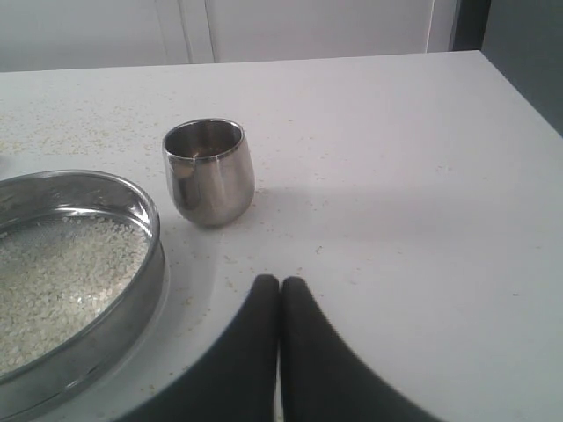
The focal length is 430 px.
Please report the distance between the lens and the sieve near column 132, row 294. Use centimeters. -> approximately 27.9 cm
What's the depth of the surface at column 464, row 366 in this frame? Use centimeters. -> approximately 27.1 cm
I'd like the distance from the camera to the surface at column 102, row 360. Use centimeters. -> approximately 27.4 cm
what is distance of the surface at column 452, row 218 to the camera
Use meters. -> approximately 0.379 m
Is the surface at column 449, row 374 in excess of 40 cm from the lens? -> no
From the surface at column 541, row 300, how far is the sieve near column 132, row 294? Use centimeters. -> approximately 27.8 cm
